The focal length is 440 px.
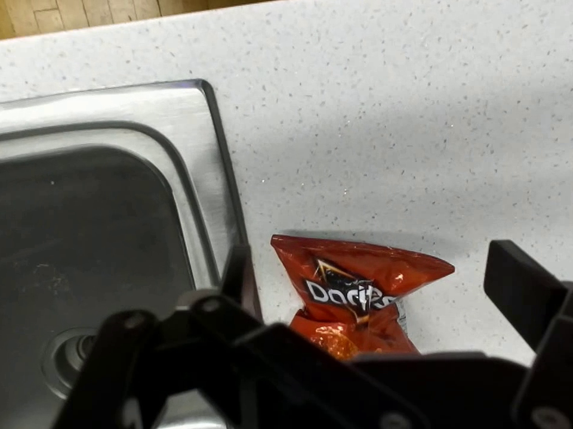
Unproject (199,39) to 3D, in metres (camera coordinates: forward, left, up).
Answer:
(0.302, 0.060, 0.121)

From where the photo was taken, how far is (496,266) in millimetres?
153

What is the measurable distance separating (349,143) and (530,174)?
0.156 m

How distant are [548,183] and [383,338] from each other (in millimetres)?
189

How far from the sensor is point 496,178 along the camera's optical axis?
35.9 centimetres

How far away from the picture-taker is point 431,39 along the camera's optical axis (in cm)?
31.5

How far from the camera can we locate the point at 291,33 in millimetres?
306

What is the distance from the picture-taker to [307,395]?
0.078 meters

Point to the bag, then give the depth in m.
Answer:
[348, 292], 0.332 m

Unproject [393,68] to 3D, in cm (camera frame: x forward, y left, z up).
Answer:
(32.0, -7.8, 10.7)

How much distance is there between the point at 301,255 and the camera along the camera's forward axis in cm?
33.8

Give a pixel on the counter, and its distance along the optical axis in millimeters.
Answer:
(438, 149), 345 millimeters

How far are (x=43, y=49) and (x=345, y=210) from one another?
0.804 ft

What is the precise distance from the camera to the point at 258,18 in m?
0.301

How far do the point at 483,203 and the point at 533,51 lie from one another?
4.75 inches

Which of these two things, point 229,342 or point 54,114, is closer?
point 229,342

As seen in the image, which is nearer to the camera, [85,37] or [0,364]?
[85,37]

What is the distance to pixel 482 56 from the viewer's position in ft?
1.059

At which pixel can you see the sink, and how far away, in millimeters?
(199, 137), 323 millimeters

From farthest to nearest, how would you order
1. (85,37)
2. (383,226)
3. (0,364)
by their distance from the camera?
(0,364) > (383,226) > (85,37)
